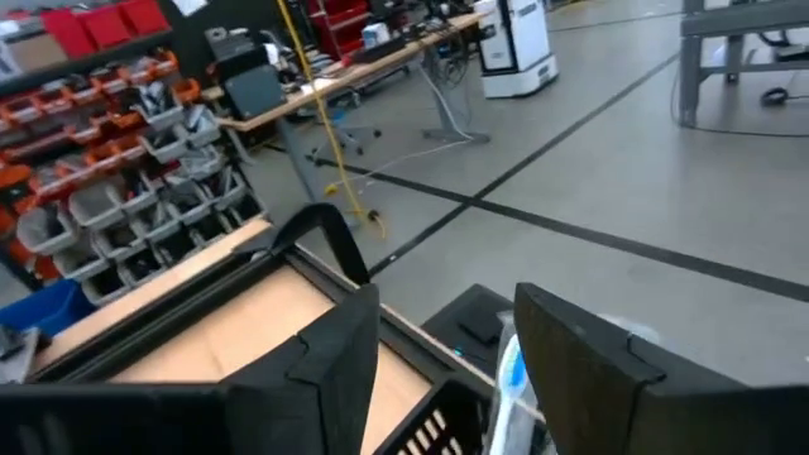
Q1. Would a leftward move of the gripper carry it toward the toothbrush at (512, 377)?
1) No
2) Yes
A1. 1)

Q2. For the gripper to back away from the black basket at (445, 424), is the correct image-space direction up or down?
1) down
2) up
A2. 2)

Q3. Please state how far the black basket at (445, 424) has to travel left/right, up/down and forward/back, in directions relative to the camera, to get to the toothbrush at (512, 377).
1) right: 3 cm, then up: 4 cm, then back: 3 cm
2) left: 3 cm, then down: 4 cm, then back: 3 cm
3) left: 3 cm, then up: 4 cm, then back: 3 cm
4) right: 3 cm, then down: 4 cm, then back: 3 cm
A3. 1)

